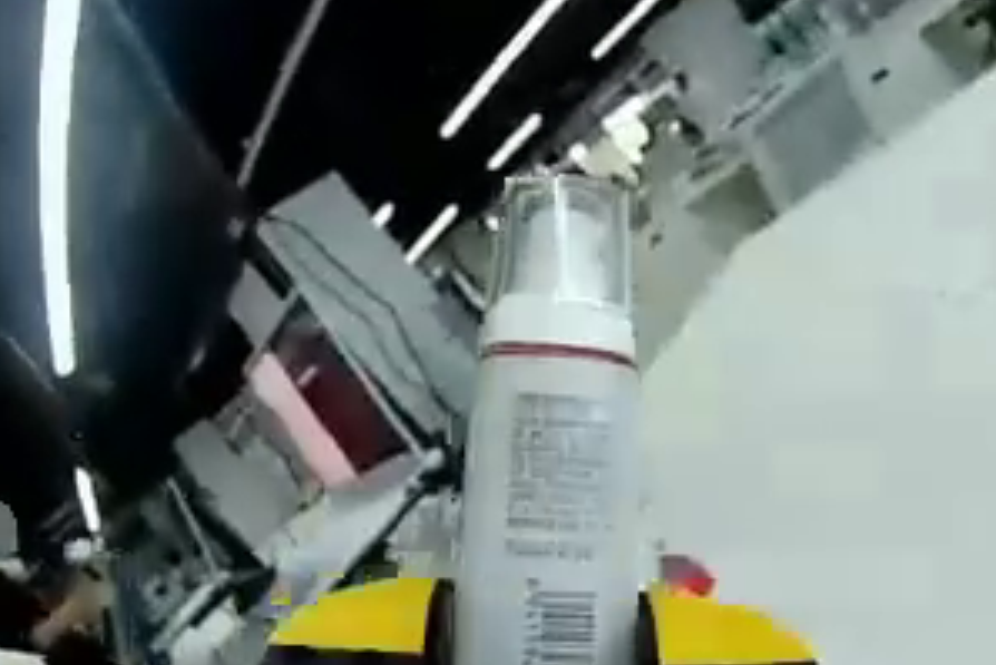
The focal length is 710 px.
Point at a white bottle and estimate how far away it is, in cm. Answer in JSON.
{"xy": [546, 596], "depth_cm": 9.7}
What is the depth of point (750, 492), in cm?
48.5
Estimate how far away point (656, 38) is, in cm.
597.6
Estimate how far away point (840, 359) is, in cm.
55.3
